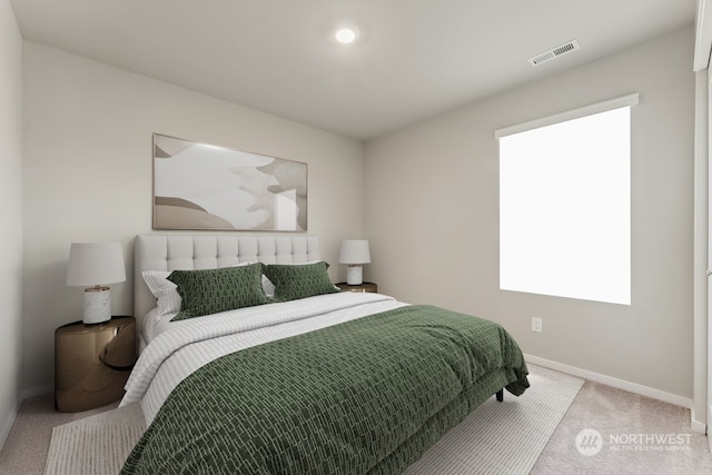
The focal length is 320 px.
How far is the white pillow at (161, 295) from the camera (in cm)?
244.7
